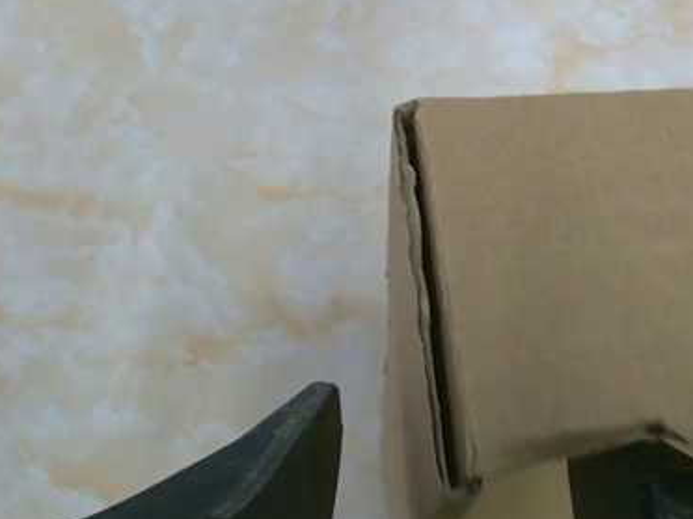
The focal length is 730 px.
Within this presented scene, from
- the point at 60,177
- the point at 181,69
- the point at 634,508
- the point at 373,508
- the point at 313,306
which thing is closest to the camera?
the point at 634,508

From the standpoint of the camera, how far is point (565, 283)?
10.3 cm

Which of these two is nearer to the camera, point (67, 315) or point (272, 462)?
point (272, 462)

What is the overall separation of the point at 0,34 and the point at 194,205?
126 millimetres

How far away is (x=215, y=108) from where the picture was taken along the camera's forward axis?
0.333 meters

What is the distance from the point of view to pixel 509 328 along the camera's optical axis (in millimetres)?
100

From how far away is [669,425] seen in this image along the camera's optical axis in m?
0.091

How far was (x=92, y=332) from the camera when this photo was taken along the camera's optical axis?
0.290m

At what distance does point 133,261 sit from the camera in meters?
0.302

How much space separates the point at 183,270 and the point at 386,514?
0.125 meters

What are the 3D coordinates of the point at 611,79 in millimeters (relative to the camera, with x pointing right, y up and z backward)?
(126, 86, -338)

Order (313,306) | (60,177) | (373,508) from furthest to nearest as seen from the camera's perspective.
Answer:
(60,177)
(313,306)
(373,508)

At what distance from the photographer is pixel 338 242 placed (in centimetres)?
30.4

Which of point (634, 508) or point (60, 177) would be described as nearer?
point (634, 508)

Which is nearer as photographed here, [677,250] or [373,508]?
[677,250]

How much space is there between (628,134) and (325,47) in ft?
0.820

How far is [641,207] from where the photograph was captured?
0.356 ft

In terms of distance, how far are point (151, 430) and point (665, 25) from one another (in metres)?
0.302

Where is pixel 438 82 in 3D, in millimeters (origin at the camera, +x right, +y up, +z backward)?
(43, 81, -338)

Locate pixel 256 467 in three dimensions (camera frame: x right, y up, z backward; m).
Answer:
(-0.012, -0.028, -0.099)

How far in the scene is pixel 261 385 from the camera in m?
0.278

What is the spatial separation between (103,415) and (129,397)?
11 mm

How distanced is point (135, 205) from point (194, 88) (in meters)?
0.062
